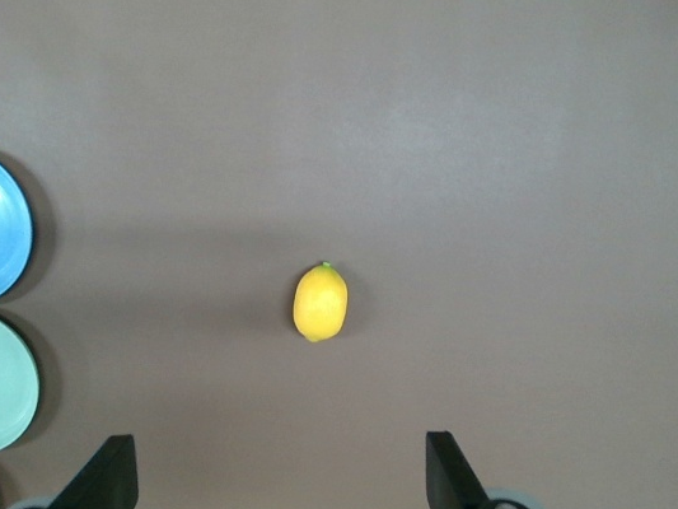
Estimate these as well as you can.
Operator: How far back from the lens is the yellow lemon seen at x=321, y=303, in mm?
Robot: 538
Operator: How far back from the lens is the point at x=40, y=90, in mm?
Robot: 566
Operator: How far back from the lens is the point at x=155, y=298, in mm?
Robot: 601
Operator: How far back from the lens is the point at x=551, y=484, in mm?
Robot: 632
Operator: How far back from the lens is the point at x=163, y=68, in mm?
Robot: 563
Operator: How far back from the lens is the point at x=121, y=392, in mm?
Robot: 619
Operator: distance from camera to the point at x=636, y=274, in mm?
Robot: 593
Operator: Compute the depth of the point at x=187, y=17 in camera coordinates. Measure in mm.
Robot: 555
